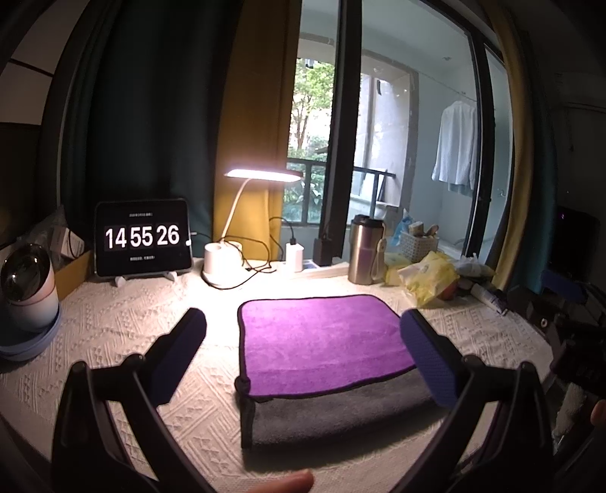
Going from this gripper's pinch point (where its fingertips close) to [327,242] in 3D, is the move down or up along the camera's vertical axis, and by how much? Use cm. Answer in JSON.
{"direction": "up", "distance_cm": 4.3}

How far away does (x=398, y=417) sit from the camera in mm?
190

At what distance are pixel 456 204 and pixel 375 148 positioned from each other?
3.976ft

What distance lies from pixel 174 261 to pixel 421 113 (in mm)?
2617

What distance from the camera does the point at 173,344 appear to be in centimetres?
7.8

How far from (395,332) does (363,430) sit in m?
0.217

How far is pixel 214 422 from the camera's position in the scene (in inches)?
7.19

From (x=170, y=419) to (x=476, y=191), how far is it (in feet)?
4.474

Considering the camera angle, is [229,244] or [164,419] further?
[229,244]

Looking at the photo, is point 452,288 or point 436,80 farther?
point 436,80

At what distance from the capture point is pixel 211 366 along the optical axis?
0.870ft

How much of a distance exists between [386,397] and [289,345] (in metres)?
0.164

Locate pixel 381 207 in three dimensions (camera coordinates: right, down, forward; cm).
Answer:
(87.0, -41.0, 237.9)

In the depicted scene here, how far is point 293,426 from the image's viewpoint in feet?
0.591

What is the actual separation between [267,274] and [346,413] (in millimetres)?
404

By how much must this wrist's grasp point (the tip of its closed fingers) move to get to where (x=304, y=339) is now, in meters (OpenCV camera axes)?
(0.006, 0.113, 0.213)

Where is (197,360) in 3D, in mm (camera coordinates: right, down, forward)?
(-142, 158, 269)

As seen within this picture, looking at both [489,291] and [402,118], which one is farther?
[402,118]

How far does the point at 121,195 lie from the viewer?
0.458m

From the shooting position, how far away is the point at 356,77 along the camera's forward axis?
23.76 inches

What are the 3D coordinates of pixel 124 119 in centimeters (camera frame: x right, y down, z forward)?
(-43.7, -31.3, 38.7)

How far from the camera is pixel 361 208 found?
2.589 metres

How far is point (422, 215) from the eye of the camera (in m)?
2.335

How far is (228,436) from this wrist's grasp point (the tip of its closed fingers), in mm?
182

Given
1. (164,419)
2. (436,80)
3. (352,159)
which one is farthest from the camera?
(436,80)

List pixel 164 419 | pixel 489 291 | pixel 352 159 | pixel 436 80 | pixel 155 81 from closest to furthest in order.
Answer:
pixel 164 419 → pixel 155 81 → pixel 489 291 → pixel 352 159 → pixel 436 80

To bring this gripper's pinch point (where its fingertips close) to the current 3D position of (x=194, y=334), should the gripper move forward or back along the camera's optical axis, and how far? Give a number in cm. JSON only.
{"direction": "back", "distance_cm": 3.5}
